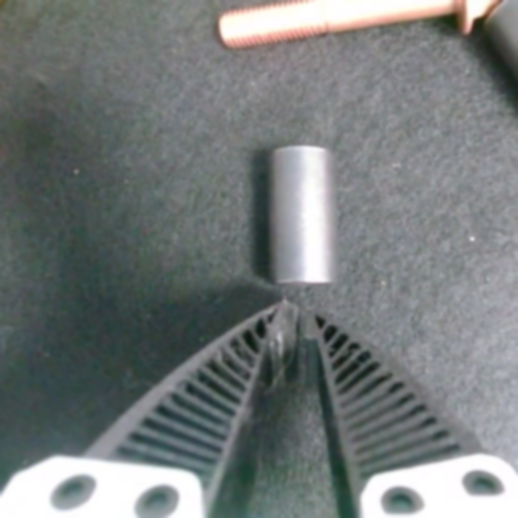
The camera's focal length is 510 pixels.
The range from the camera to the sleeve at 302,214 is 13.3 centimeters.
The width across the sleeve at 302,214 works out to 1.8 centimeters.
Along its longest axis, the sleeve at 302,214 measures 3.6 centimeters.
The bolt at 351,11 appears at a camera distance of 14.5 centimeters.
